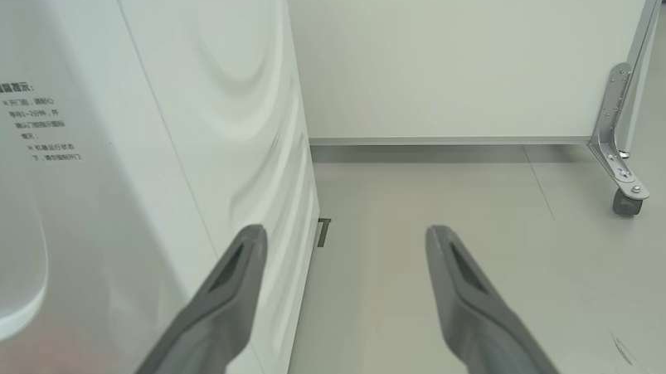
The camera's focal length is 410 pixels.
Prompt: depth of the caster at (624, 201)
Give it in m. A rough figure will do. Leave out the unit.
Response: 0.74

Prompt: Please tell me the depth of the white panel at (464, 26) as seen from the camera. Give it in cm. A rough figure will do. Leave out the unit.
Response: 76

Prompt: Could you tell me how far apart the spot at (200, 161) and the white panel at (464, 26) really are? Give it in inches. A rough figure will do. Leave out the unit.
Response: 24

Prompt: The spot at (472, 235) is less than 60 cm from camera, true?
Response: no

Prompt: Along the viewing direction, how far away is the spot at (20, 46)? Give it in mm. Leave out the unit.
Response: 188

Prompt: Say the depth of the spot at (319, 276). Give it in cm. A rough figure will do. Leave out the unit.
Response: 71

